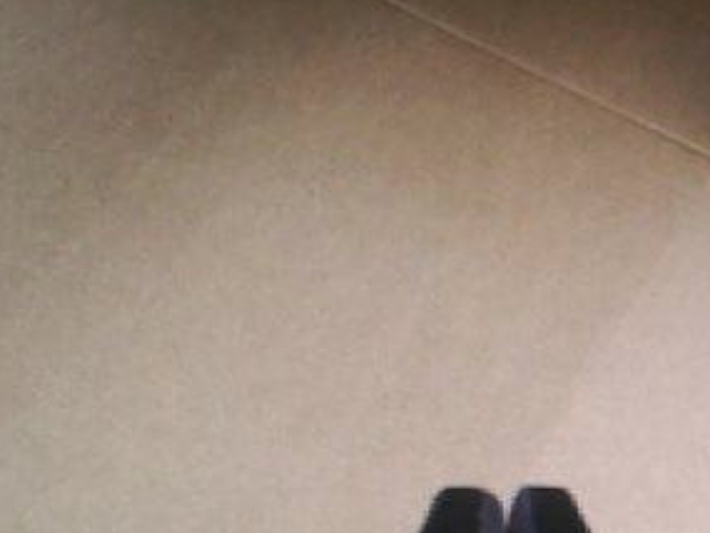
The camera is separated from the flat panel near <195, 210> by 17.1 in.
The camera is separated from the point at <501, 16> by 17.5 in.
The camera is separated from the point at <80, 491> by 15.7 in.
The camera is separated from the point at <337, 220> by 16.6 in.
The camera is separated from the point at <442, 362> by 15.5 in.
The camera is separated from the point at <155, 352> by 16.3 in.
